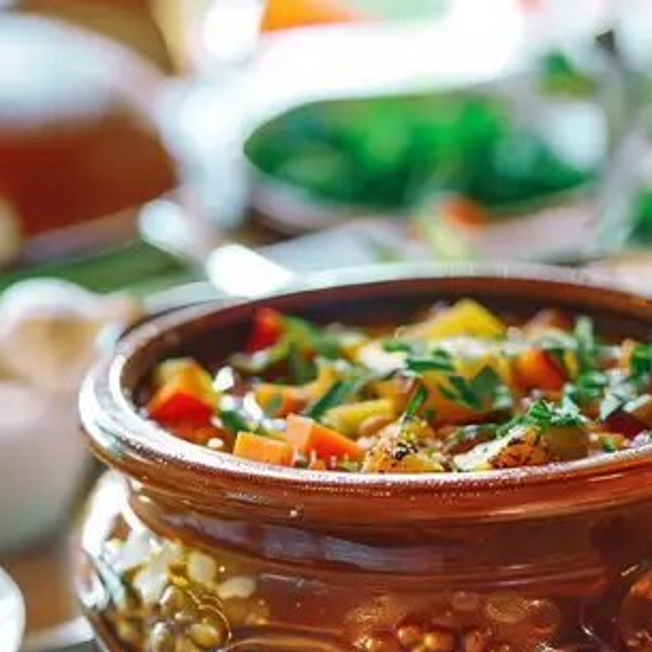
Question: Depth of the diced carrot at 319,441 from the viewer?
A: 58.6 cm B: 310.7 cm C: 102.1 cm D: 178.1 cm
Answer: A

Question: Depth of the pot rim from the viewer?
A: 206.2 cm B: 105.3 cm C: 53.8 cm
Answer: C

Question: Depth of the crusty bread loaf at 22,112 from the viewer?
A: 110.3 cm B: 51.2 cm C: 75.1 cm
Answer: A

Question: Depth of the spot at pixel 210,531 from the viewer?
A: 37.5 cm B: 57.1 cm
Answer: B

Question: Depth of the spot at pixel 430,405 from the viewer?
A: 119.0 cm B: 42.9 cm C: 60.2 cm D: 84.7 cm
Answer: C

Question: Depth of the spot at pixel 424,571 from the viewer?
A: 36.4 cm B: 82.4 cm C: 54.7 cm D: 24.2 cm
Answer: C

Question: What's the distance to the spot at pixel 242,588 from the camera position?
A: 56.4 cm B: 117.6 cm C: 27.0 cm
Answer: A

